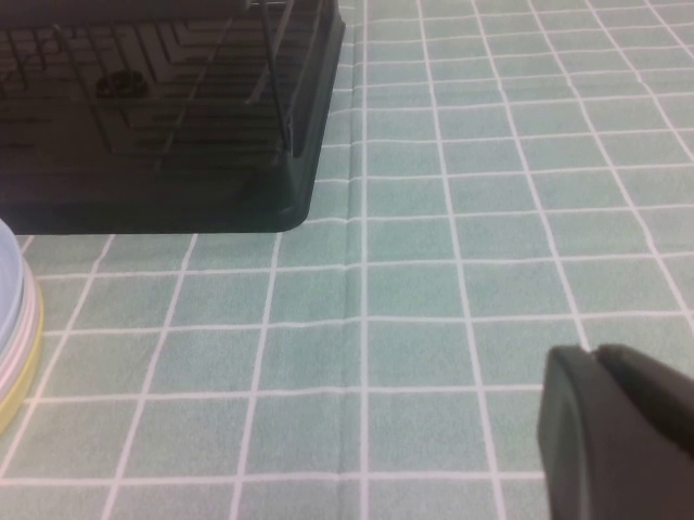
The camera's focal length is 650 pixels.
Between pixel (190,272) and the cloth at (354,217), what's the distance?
0.095m
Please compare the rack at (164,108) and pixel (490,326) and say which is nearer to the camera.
pixel (490,326)
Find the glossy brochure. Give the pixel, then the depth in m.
There isn't a glossy brochure in this view.
